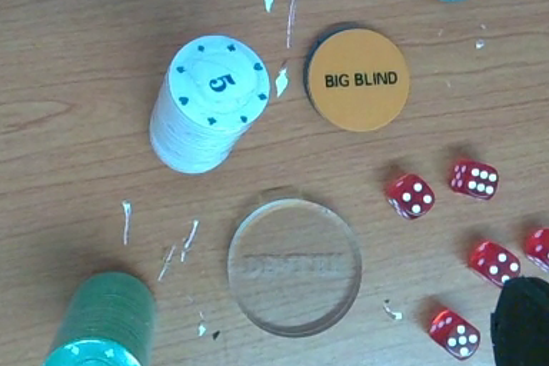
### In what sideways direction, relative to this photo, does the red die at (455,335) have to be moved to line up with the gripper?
left

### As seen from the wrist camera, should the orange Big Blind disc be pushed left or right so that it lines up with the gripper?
left

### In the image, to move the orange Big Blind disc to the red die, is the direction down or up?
down

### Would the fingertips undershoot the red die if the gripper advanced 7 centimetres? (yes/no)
yes

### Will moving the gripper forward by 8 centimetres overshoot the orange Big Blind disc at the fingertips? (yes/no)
no

